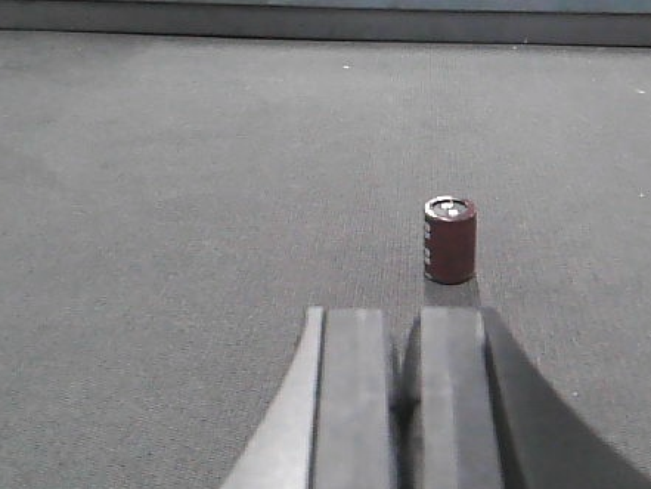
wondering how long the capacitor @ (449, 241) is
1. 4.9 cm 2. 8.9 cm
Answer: 1
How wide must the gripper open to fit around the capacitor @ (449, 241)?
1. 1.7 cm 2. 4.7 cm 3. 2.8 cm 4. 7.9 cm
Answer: 3
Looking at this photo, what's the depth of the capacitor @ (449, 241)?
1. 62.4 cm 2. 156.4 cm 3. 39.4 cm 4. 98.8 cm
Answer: 3
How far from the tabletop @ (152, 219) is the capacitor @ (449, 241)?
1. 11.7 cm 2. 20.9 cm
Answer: 2
